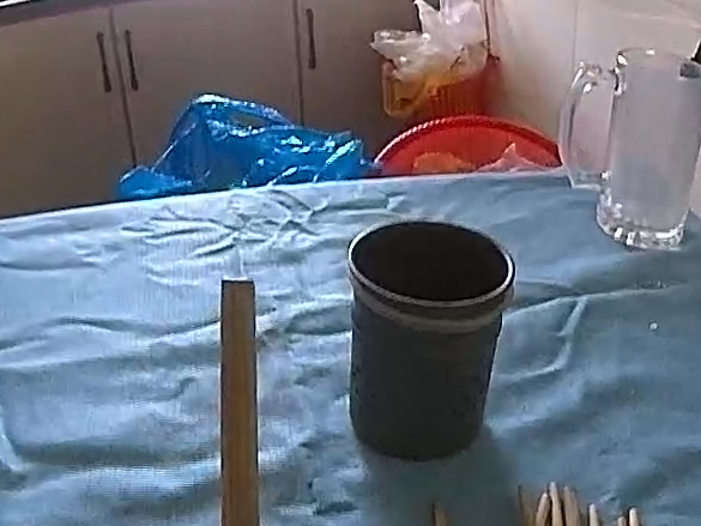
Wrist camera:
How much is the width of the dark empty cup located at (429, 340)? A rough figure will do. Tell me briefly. Approximately 7 cm.
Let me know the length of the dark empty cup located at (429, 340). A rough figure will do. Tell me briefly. It comes to about 12 cm.
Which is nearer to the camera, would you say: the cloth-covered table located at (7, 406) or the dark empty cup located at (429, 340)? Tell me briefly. The dark empty cup, by the look of it.
